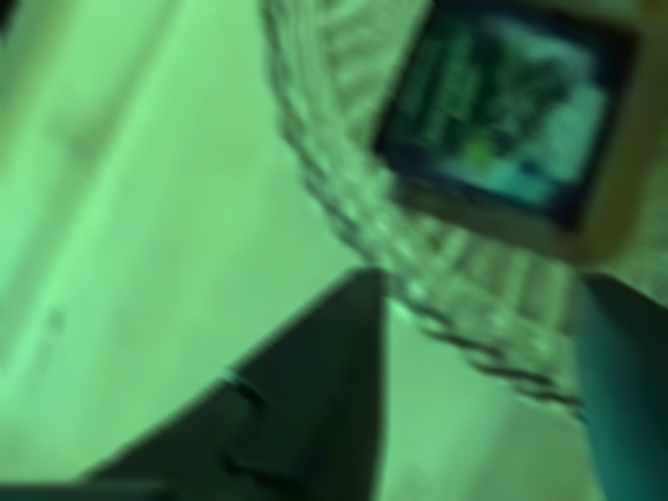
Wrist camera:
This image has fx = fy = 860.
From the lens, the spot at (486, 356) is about 34 cm away.
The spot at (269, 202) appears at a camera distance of 39 cm.
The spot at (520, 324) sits 33 cm from the camera.
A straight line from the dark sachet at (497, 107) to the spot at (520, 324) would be 10 cm long.
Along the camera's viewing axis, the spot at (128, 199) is 43 cm out.
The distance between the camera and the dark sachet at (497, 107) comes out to 28 cm.
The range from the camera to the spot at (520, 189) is 28 cm.
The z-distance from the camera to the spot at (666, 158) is 31 cm.
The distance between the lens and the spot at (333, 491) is 7 cm.
